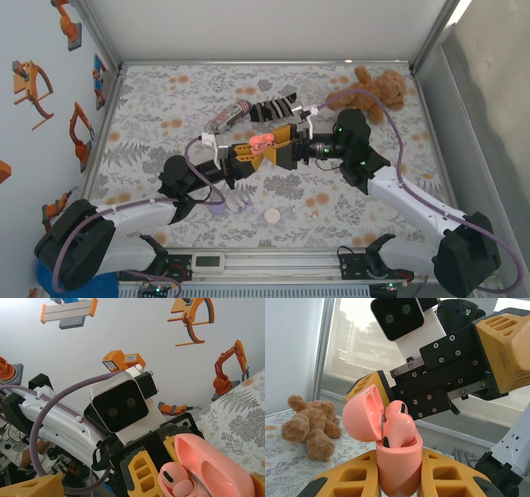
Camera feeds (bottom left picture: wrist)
Specify the displacement of the fingertips to the case @ (214, 483), resolved along the gripper's left-right, up-down and forward-back axes.
=> Right 3.0 centimetres, then up 0.2 centimetres, then back 0.1 centimetres.
